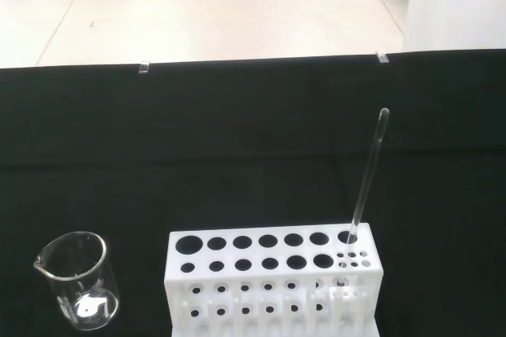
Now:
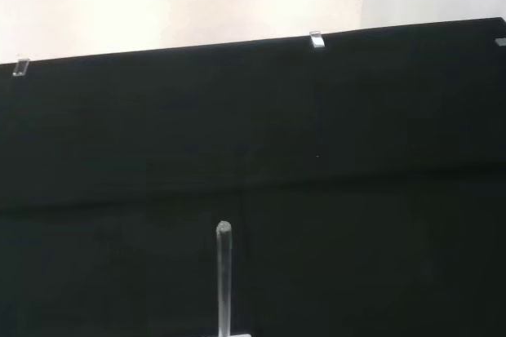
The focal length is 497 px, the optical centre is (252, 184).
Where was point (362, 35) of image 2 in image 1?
[420, 55]
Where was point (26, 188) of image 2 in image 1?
[165, 147]
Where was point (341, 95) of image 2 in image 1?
[407, 96]
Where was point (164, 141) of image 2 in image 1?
[267, 121]
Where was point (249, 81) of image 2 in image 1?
[330, 83]
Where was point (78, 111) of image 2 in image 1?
[196, 99]
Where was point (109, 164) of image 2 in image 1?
[227, 135]
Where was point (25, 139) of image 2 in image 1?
[158, 115]
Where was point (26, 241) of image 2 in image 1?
[172, 181]
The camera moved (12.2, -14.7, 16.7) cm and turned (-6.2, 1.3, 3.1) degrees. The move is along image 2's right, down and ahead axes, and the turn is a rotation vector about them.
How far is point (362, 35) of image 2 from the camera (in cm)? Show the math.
Same point in image 1: (420, 55)
Lens distortion: small
Without the rotation = (420, 55) rotated by (6.2, -1.3, -3.1) degrees = (404, -12)
Disparity in y = -12 − 35 = -47 px
Pixels from centre = -12 − 184 = -196 px
Depth = (focal length × move down − pixels from centre × move ahead) / disparity = (497 × (-14.7) − (-196) × 16.7) / (-47) = (-7305.9 − (-3273.2)) / (-47) = -4032.7 / (-47) = 85.8 cm
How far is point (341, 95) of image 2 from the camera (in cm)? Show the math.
Same point in image 1: (407, 96)
Lens distortion: small
Without the rotation = (407, 96) rotated by (6.2, -1.3, -3.1) degrees = (392, 32)
Disparity in y = 32 − 95 = -63 px
Pixels from centre = 32 − 184 = -152 px
Depth = (focal length × move down − pixels from centre × move ahead) / disparity = (497 × (-14.7) − (-152) × 16.7) / (-63) = (-7305.9 − (-2538.4)) / (-63) = -4767.5 / (-63) = 75.7 cm
